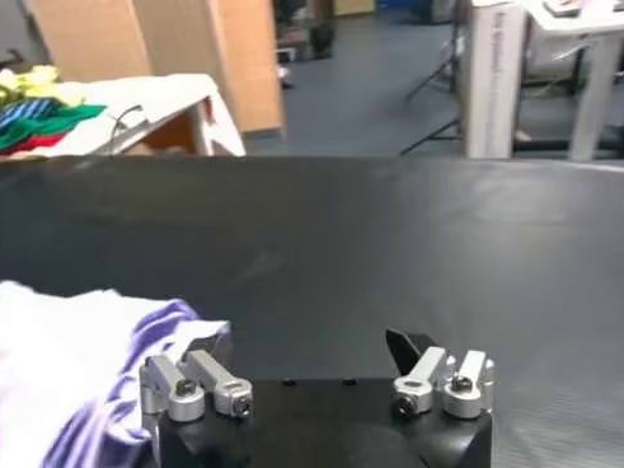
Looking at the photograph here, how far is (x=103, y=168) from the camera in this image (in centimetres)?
71.1

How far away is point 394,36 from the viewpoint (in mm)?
5281

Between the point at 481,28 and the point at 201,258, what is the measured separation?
3.228 ft

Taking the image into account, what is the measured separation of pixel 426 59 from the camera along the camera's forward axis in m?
4.22

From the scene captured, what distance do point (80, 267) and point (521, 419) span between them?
45.5 centimetres

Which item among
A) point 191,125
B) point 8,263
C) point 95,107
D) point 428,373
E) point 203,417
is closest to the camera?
point 203,417

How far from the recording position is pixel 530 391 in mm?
280

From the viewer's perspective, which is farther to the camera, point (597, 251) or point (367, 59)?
point (367, 59)

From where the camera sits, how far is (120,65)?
229.1cm

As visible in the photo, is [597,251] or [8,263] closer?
[597,251]

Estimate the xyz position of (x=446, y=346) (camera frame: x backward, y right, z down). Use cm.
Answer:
(-31.8, 10.1, 8.4)

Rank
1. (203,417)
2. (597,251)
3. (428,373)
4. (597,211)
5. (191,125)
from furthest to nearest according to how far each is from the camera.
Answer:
(191,125), (597,211), (597,251), (428,373), (203,417)

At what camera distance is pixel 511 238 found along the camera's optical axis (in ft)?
1.36

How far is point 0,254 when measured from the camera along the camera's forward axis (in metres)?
0.52

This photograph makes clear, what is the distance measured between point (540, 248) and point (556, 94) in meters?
3.01

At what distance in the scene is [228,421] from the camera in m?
0.14

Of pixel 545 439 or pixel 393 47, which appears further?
pixel 393 47

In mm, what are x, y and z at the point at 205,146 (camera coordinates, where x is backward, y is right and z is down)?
(-1321, -342, -277)

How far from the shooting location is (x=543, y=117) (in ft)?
8.57

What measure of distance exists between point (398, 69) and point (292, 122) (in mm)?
1474

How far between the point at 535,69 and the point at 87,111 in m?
3.16

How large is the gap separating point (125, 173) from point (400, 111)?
8.915 ft

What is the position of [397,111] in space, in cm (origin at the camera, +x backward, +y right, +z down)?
(-311.1, 61.8, -89.6)
